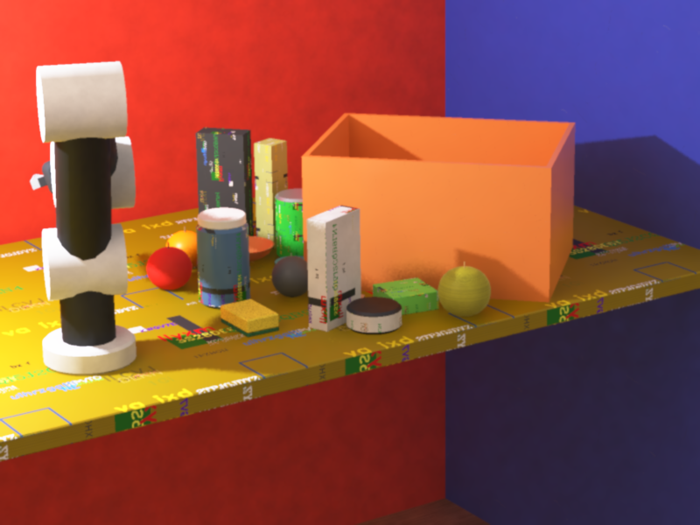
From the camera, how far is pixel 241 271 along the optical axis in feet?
10.418

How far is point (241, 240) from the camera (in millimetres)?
3160

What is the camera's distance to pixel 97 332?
292.7 centimetres

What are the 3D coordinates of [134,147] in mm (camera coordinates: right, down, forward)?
(-389, -208, 3644)

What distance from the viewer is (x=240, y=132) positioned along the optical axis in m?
3.449

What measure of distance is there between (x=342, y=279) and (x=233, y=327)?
0.183 metres

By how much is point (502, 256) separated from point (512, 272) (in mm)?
30

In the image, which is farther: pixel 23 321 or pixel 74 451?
pixel 74 451

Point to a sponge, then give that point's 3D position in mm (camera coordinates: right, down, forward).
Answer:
(249, 318), at (-152, 84, 3061)

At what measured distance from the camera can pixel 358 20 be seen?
384.4 centimetres

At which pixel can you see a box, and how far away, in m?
(269, 184), 3.454 m

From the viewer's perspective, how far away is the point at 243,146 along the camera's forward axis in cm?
343.7

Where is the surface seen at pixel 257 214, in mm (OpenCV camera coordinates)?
(-160, -82, 3487)

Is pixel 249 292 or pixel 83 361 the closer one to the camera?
pixel 83 361

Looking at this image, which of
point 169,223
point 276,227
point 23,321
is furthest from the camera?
point 169,223

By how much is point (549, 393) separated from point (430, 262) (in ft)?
2.481

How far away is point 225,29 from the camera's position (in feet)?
12.098

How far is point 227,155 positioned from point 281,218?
0.150m

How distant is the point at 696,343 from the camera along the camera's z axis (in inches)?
137.87
